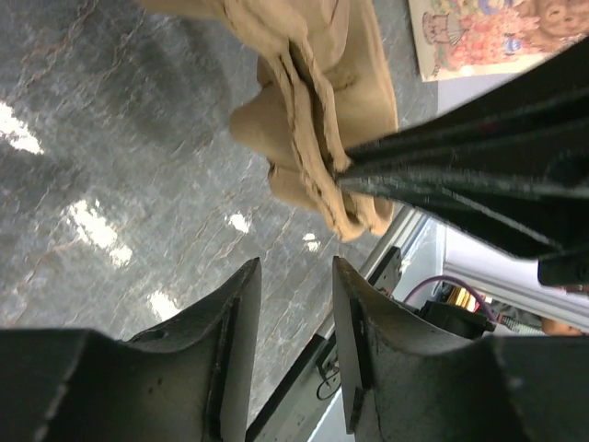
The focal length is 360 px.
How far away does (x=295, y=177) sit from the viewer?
15.1 centimetres

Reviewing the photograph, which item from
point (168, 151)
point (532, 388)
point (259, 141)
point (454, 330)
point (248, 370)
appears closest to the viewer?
point (532, 388)

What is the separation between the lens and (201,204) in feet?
0.728

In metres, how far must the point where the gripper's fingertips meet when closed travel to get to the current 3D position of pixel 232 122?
0.070

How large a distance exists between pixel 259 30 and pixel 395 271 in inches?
18.09

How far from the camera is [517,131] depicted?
0.319ft

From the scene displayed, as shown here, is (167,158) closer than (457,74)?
Yes

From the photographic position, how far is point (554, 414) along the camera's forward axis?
0.098ft

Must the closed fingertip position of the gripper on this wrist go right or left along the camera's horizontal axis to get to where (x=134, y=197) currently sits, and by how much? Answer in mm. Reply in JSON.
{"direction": "left", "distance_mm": 84}

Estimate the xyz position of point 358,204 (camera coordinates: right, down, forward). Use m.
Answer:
(0.025, -0.008, 0.157)

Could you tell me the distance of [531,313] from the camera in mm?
725

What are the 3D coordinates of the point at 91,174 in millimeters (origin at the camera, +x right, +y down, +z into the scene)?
(-97, -22, 167)

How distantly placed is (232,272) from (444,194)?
0.565 feet

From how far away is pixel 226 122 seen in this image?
22.1cm

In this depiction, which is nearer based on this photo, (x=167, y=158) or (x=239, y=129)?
(x=239, y=129)

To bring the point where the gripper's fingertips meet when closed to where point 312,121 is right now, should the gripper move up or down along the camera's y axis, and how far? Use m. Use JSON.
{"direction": "up", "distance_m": 0.054}

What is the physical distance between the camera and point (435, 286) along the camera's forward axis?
75.0 cm

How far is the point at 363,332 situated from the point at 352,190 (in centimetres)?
7.3

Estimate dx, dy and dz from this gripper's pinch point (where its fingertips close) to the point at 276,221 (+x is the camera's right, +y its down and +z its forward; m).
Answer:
(-0.017, -0.019, 0.136)

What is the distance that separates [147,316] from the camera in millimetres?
212

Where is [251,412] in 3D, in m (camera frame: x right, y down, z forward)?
(-0.045, 0.175, 0.331)

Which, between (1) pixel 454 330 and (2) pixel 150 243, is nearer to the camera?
(2) pixel 150 243

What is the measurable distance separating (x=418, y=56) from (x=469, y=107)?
338 millimetres

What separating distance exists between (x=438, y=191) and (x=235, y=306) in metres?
0.078

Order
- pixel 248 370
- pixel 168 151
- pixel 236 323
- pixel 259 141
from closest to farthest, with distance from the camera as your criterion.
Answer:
pixel 236 323 → pixel 248 370 → pixel 259 141 → pixel 168 151

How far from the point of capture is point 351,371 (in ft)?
0.290

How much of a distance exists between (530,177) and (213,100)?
0.564 feet
